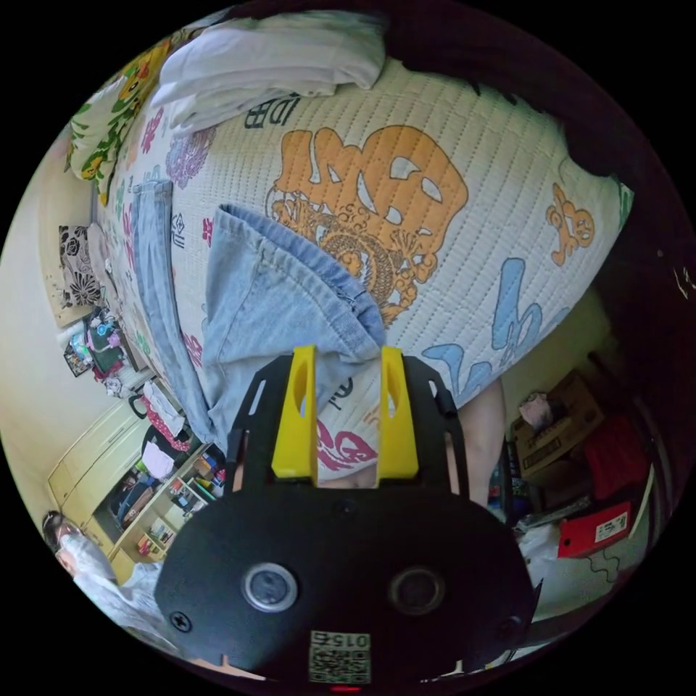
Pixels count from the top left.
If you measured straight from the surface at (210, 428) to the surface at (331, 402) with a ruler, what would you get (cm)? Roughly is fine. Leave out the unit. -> 62
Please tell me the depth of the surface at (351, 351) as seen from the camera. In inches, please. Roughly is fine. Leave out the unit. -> 7
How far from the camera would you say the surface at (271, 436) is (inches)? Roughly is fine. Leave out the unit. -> 3
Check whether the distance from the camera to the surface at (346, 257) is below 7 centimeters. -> No.
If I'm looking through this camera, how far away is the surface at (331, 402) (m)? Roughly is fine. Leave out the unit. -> 0.27
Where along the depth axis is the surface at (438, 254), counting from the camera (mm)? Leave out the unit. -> 132
